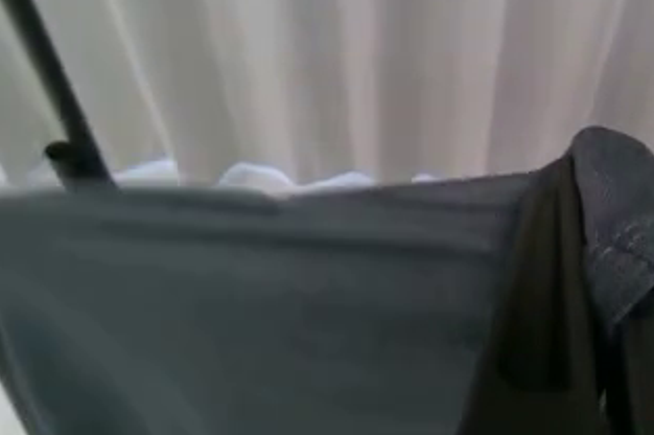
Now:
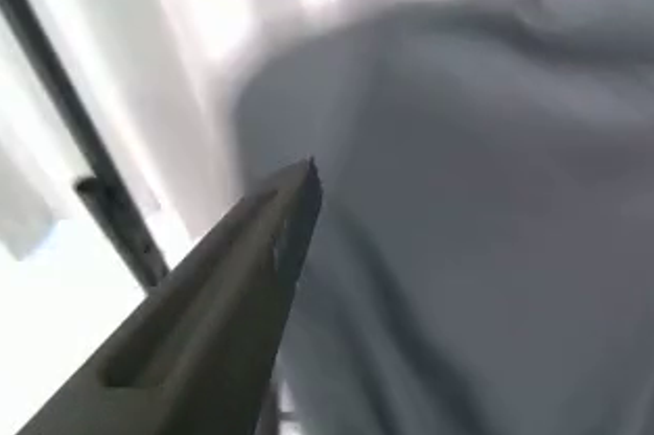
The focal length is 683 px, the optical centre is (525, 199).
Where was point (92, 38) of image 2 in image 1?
out of view
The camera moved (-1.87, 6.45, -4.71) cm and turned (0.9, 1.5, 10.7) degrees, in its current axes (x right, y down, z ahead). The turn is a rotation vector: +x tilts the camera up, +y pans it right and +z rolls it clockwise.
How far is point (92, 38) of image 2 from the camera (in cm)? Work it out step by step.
Same point in image 1: out of view, so can't triangulate
Depth by eye ~ 116.1 cm
